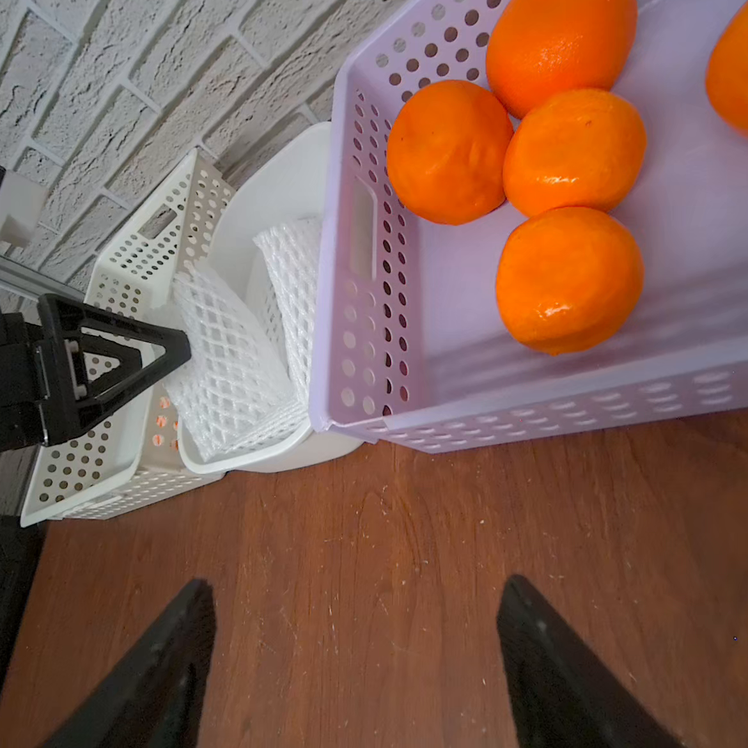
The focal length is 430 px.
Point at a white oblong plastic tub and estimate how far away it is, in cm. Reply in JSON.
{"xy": [283, 192], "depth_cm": 37.7}
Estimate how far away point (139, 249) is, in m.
0.568
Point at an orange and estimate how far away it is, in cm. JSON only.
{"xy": [568, 286], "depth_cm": 17.8}
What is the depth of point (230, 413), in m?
0.300
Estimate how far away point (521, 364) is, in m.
0.224
